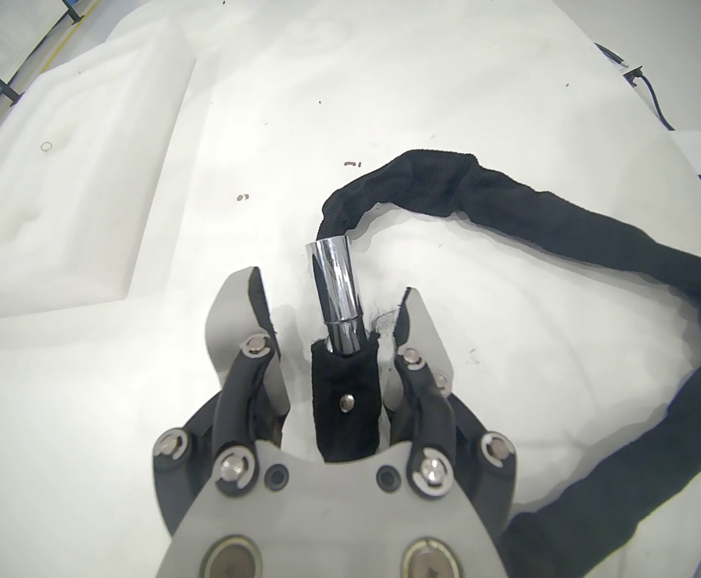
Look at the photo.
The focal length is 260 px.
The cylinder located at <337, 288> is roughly 1.7 cm across.
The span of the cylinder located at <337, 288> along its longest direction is 5.0 cm.
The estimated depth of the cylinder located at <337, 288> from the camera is 10.9 cm.
